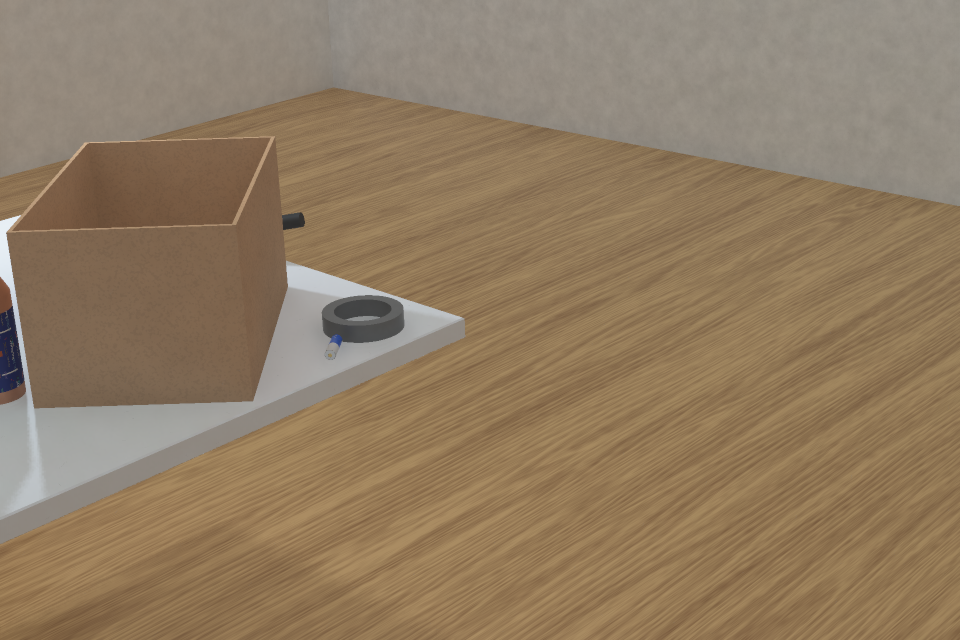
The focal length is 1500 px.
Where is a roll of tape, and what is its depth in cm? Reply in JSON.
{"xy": [363, 328], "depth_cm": 192.0}
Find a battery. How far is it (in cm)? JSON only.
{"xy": [333, 347], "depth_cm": 188.1}
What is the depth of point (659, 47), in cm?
547.9
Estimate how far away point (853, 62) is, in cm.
498.1
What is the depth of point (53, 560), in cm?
299.5
